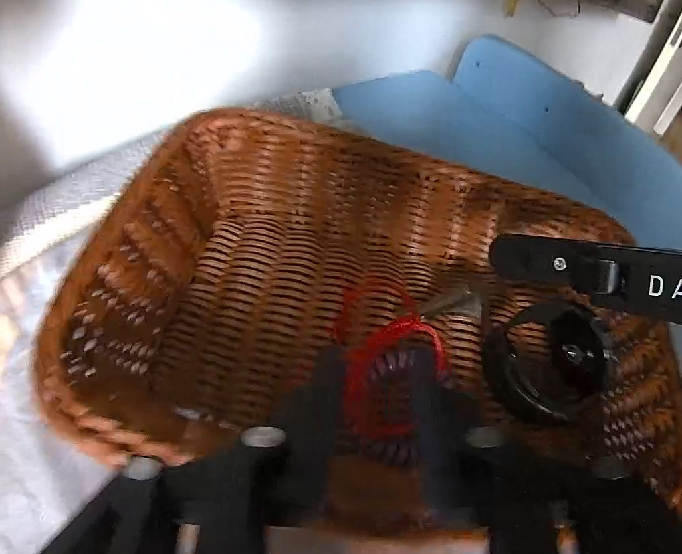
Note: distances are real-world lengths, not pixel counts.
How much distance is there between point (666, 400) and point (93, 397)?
25.4cm

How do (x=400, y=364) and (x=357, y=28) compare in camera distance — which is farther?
(x=357, y=28)

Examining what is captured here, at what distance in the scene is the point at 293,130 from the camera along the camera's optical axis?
0.217 metres

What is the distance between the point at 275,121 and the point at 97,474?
0.206 m

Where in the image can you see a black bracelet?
(549, 368)

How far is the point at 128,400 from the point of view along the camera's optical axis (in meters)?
0.143

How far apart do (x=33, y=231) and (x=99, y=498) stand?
219mm

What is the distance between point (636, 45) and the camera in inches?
37.05

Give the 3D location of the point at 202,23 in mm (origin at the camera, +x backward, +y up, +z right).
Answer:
(-238, 174, -102)

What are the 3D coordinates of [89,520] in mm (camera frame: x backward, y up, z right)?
(-57, -47, -49)

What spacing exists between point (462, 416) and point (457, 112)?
0.373 metres

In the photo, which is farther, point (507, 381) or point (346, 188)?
point (346, 188)

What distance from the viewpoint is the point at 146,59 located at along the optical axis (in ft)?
0.761

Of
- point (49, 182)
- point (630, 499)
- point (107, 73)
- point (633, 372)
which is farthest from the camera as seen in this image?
point (49, 182)

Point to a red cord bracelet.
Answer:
[388, 361]

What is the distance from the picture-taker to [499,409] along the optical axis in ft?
0.612

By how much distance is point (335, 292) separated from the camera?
0.217m

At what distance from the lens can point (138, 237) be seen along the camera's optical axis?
17.1cm

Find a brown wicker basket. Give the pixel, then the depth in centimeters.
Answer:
(134, 207), 16.7 centimeters

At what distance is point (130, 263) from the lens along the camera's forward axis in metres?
0.165
